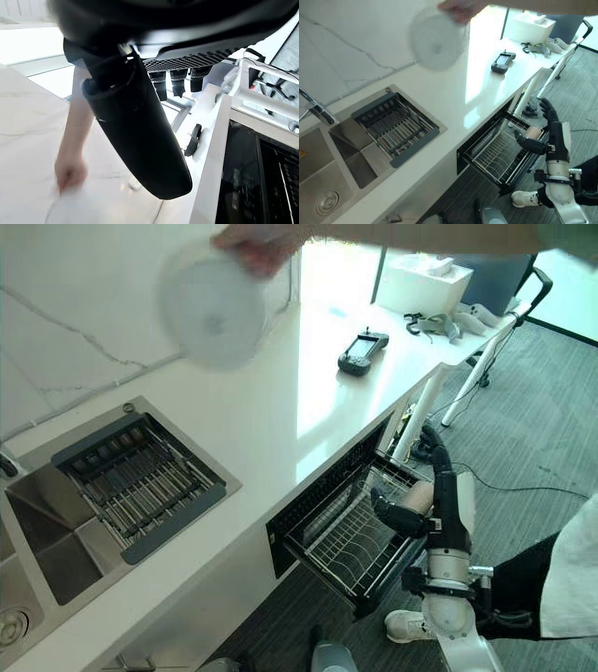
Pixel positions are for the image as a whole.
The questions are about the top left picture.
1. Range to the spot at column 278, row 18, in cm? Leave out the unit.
4.5
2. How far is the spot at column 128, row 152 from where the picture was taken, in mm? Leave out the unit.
71
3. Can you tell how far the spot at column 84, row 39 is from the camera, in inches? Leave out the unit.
1.9
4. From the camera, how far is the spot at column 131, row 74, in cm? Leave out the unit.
5.7
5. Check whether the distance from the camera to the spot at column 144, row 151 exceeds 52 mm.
yes
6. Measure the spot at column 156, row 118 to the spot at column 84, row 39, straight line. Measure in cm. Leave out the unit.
4.2
